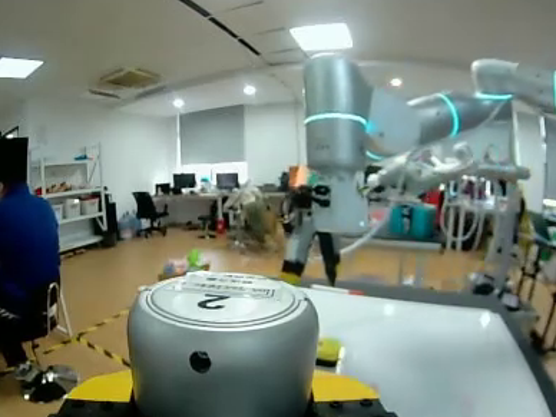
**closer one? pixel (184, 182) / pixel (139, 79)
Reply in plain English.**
The closer one is pixel (139, 79).

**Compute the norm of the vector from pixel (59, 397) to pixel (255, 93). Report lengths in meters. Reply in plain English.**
Somewhere around 4.99 m.

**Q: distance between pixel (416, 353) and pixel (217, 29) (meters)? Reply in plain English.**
3.22 m

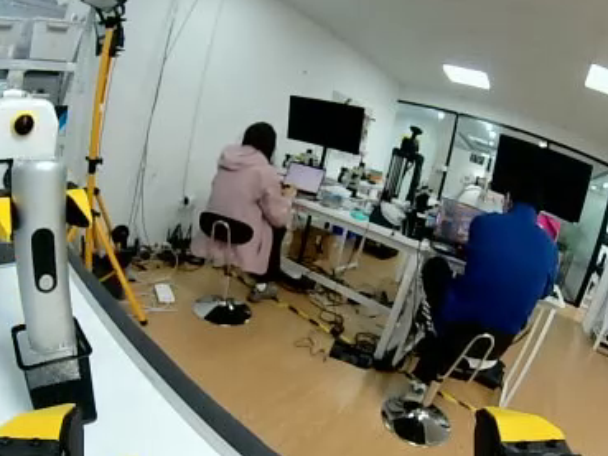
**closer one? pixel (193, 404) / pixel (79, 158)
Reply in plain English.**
The closer one is pixel (193, 404).

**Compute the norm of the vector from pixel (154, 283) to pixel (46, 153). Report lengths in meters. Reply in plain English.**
Somewhere around 2.16 m.

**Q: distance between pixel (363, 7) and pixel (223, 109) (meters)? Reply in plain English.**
1.80 m

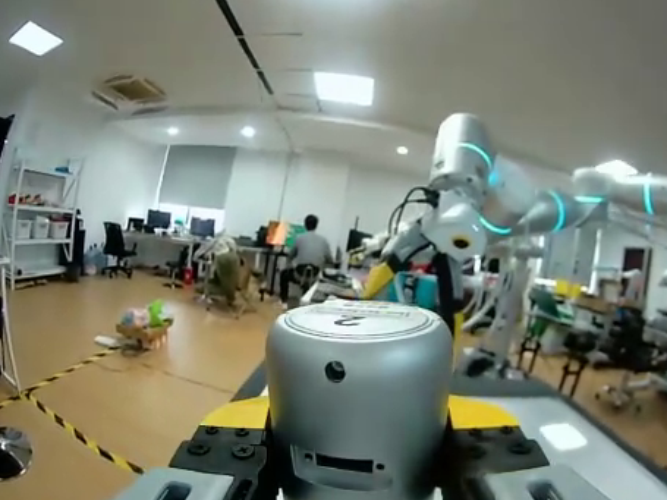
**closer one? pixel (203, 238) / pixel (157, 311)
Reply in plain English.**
The closer one is pixel (157, 311).

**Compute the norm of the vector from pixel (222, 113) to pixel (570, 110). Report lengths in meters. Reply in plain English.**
Somewhere around 4.12 m.

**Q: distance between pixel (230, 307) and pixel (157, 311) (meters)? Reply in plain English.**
1.61 m

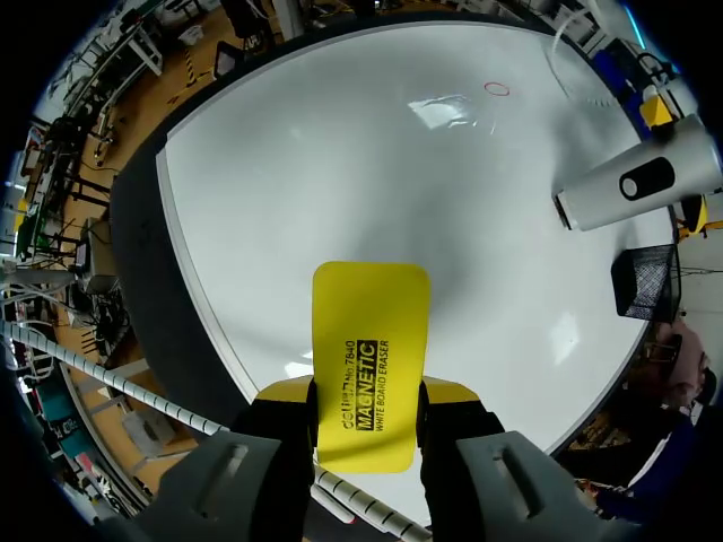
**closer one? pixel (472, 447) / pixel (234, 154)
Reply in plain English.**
The closer one is pixel (472, 447).

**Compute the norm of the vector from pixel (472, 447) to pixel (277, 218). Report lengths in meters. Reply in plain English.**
Somewhere around 0.19 m.

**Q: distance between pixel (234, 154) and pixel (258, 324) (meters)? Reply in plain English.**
0.16 m

